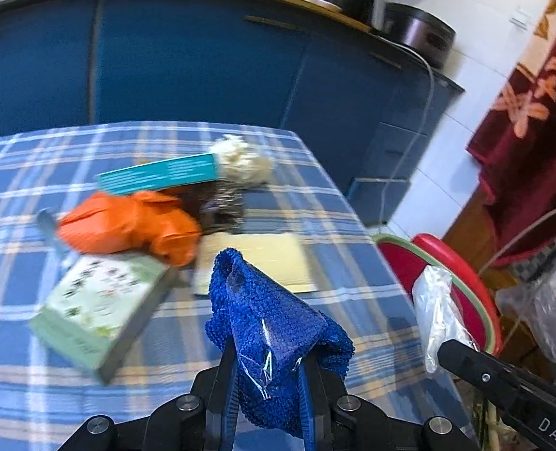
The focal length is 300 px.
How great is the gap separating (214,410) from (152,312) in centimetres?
13.4

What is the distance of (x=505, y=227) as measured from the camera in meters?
0.82

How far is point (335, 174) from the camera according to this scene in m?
1.01

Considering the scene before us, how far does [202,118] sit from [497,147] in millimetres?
805

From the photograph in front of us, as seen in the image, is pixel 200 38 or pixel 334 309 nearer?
pixel 334 309

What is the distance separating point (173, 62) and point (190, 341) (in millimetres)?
557

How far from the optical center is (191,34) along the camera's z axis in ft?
1.62

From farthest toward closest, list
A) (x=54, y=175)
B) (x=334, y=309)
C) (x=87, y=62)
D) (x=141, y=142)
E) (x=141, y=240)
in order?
(x=87, y=62)
(x=141, y=142)
(x=54, y=175)
(x=334, y=309)
(x=141, y=240)

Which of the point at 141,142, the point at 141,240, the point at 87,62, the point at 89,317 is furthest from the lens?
the point at 87,62

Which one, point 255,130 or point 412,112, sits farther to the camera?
point 412,112

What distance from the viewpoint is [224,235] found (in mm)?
227

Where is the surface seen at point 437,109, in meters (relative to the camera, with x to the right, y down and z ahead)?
(0.650, -0.497, 1.043)

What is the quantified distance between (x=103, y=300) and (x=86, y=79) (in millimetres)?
516

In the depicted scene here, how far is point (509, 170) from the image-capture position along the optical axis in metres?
0.66

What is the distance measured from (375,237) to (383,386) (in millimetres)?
257

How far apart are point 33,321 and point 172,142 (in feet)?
0.97

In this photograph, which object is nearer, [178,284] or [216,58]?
[178,284]

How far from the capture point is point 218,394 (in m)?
0.07

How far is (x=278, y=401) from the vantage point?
3.46 inches

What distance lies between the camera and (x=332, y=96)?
77.5 cm

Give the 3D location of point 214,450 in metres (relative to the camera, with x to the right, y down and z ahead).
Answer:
(-0.015, 0.052, 0.054)

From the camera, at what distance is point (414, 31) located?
82.3 centimetres

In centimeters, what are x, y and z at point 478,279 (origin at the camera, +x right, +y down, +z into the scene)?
(36.0, 8.4, 44.3)
